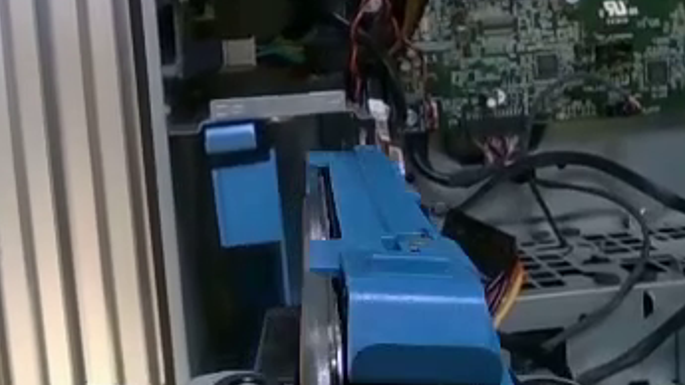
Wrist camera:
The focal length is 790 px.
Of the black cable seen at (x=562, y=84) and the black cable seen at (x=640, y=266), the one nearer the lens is the black cable seen at (x=640, y=266).
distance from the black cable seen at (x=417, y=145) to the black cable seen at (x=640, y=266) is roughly 4.7 in
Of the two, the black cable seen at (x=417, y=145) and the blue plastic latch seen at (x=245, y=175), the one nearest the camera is the blue plastic latch.
